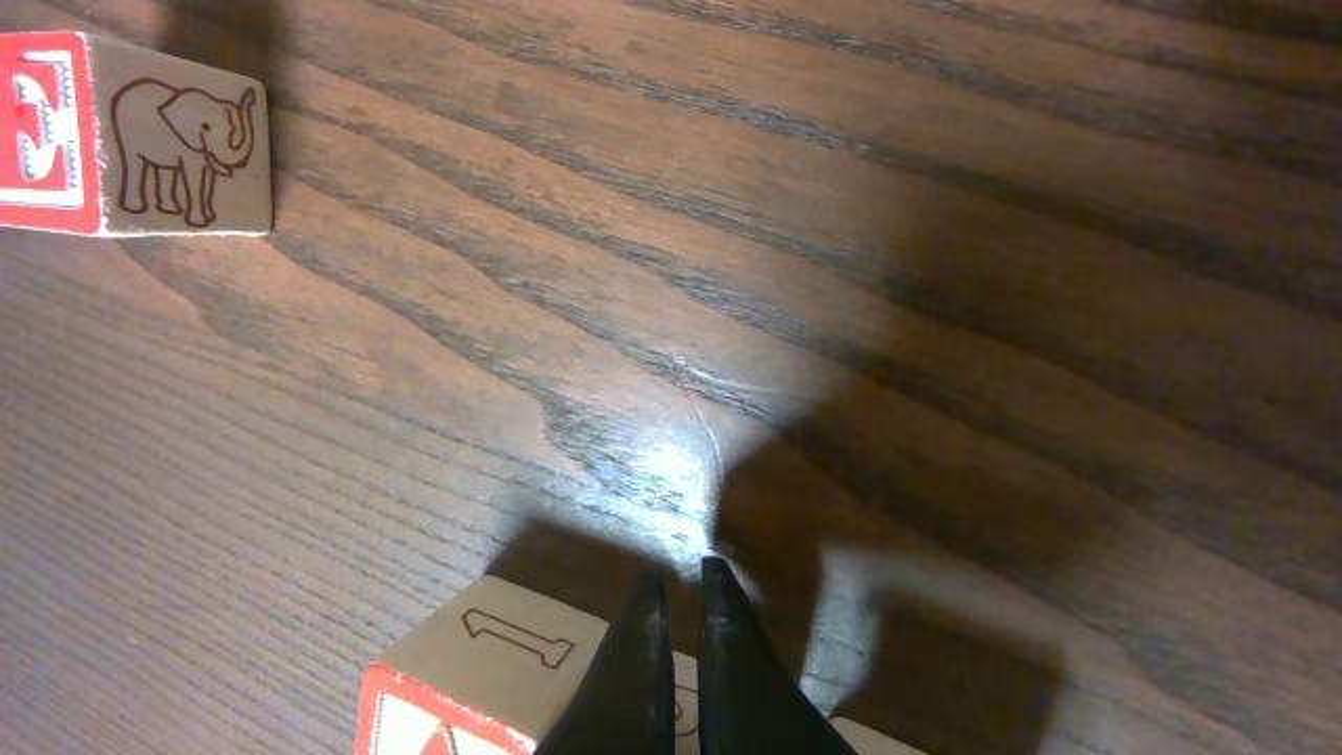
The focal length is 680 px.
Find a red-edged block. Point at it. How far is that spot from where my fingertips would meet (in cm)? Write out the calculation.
Where the fingertips would meet: at (662, 624), depth ≈ 9.5 cm
Red-edged block: at (133, 124), depth ≈ 10.4 cm
Ahead = object depth - fingertip depth = 10.4 - 9.5 = 0.9 cm
Right of the fingertips ≈ -8.2 cm
Down from the fingertips ≈ -7.3 cm
Distance = √(ahead² + right² + down²) = √(0.9² + (-8.2)² + (-7.3)²) = 11.0 cm
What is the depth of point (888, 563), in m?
0.102
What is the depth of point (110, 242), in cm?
14.5
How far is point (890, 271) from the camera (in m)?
0.096
